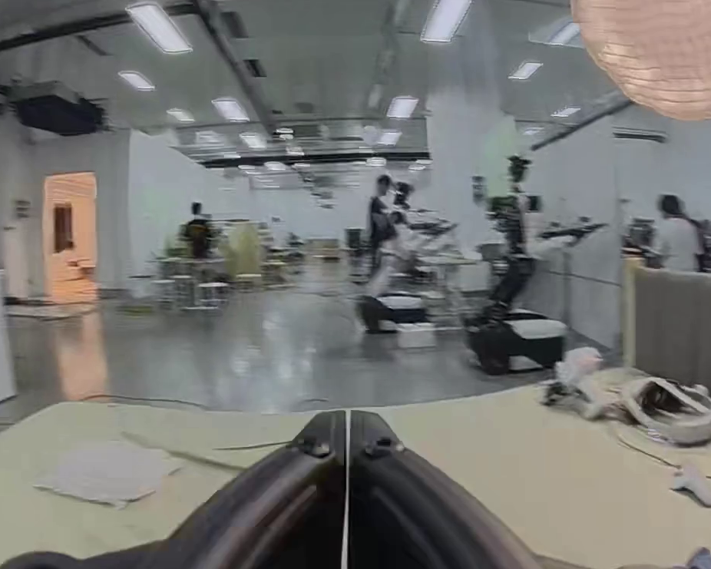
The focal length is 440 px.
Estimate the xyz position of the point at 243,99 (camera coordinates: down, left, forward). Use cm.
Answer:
(-364.2, 225.5, 792.6)

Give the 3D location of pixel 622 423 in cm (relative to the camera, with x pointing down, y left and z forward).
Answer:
(37.7, -68.3, 96.3)

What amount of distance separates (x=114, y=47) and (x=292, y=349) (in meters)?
7.38

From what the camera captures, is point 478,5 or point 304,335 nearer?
point 304,335

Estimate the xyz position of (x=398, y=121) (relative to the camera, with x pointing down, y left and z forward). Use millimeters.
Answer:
(-3264, -882, 8312)

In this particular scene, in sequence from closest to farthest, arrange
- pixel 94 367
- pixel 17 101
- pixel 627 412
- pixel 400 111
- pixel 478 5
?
pixel 627 412 < pixel 94 367 < pixel 17 101 < pixel 478 5 < pixel 400 111

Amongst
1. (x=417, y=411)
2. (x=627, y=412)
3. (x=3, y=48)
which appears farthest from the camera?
(x=3, y=48)

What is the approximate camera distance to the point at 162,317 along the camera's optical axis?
218.55 inches

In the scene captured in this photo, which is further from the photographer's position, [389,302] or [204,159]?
[204,159]

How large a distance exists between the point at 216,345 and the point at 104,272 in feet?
13.23

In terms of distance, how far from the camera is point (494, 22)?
7.12 m

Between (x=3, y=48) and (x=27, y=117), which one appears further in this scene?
(x=27, y=117)

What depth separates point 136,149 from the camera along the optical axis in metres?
6.63

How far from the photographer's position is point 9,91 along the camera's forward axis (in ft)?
16.93

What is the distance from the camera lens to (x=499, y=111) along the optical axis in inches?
246.83

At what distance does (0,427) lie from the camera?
179.7 centimetres

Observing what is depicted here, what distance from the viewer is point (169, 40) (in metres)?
4.23

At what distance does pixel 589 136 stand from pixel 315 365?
9.344 feet

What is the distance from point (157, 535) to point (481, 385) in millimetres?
2433

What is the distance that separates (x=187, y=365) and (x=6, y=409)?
1.55m

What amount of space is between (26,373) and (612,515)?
3777mm

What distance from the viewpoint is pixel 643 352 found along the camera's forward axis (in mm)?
1263

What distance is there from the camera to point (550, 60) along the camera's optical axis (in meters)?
8.38
